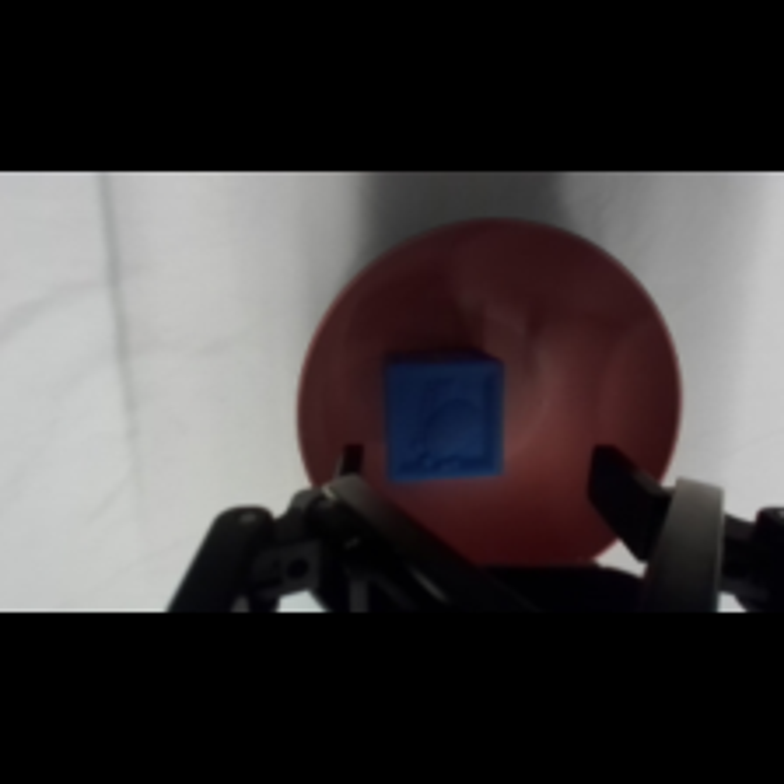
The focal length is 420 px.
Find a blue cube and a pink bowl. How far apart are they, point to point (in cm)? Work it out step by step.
Blue cube: pixel (442, 418), depth ≈ 20.8 cm
Pink bowl: pixel (526, 351), depth ≈ 24.8 cm
Offset in the image plane ≈ 6.5 cm
Depth offset = 24.8 - 20.8 = 4.0 cm
Total distance = √(offset in the image plane² + depth offset²) = √(6.5² + 4.0²) = 7.6 cm
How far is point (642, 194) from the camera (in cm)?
23.4
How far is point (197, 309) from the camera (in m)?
0.243
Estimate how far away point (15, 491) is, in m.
0.260
